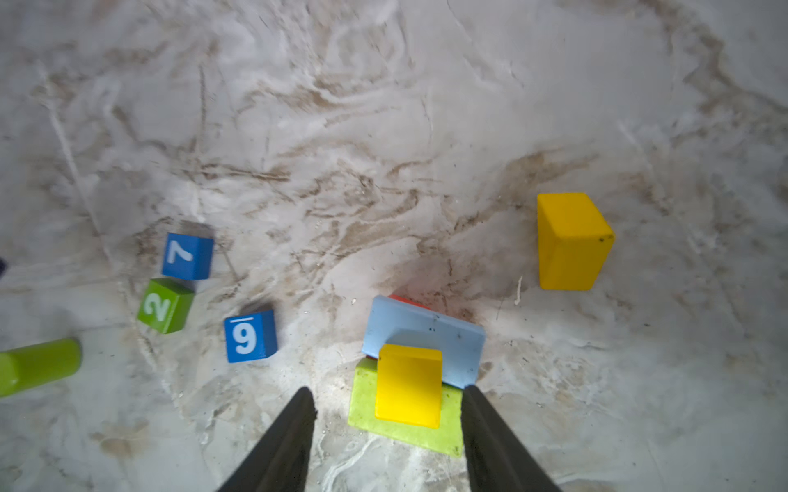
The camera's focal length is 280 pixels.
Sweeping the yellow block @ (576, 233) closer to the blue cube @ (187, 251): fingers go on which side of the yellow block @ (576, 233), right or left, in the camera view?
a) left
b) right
b

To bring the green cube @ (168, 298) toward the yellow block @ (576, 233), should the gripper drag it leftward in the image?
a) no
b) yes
a

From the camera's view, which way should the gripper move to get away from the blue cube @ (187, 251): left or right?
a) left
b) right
b

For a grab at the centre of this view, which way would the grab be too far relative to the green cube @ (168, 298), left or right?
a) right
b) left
a

